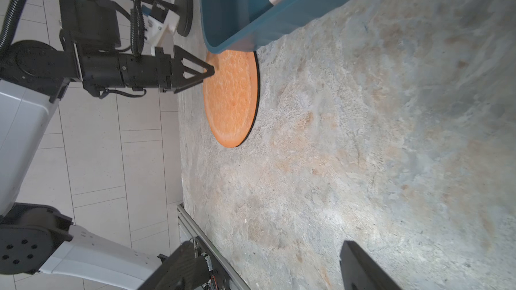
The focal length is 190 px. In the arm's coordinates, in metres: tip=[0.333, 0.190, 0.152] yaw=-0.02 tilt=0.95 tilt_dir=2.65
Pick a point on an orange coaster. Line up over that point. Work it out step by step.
Orange coaster: at (230, 89)
Spot straight below the gripper: (383, 188)
Gap right in the picture ≈ -0.276 m
Gap up in the picture ≈ 0.112 m
Picture right, in the arm's axes = (cos(yaw), sin(yaw)) = (cos(-0.02), sin(-0.02)) = (1.000, -0.020)
Picture up, in the arm's axes = (-sin(yaw), cos(yaw)) = (0.020, 1.000)
Move = gap right × picture right + gap up × picture up = -0.276 × (1.000, -0.020) + 0.112 × (0.020, 1.000) = (-0.274, 0.118) m
Target = tip + move = (0.333, 0.190) + (-0.274, 0.118) = (0.059, 0.308) m
Length of the move = √((-0.274)² + 0.118²) = 0.298 m
Lined up to begin with (within 0.02 m)? 0.298 ≥ 0.02, so no
